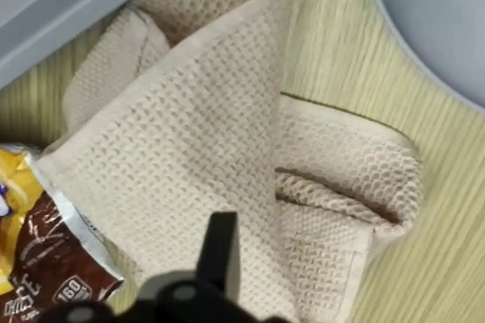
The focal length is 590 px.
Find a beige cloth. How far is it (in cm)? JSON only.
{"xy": [190, 142], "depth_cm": 24.5}
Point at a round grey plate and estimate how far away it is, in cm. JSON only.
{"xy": [462, 31], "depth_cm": 27.5}
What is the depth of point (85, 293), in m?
0.31
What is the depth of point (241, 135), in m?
0.26
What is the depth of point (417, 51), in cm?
27.1
